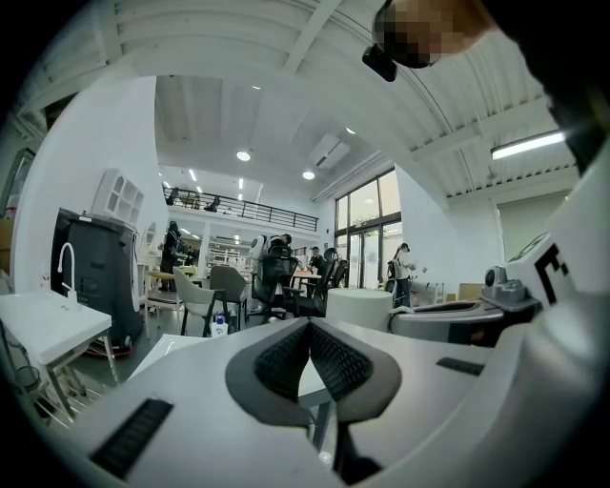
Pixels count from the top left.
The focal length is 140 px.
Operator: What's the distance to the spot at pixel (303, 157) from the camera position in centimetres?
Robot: 551 centimetres.
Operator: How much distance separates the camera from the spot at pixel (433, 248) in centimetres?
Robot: 256 centimetres.
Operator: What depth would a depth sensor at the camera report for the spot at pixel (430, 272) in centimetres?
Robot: 251 centimetres.
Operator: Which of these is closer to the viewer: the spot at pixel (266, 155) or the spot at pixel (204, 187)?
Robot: The spot at pixel (266, 155).
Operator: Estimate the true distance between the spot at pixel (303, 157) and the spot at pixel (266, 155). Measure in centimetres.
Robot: 164 centimetres.
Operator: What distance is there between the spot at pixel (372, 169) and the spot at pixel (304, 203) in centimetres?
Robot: 374 centimetres.
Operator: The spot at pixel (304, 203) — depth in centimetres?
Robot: 719 centimetres.
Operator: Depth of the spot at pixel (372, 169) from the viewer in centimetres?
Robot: 431 centimetres.
